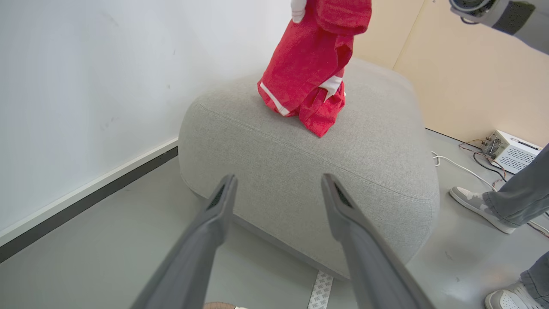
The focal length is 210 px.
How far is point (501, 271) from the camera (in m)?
0.636
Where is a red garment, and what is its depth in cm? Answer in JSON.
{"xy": [306, 73], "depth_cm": 32.9}
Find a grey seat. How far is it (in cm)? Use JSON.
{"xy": [377, 150], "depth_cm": 37.1}
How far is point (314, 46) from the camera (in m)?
0.306
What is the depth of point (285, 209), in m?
0.399
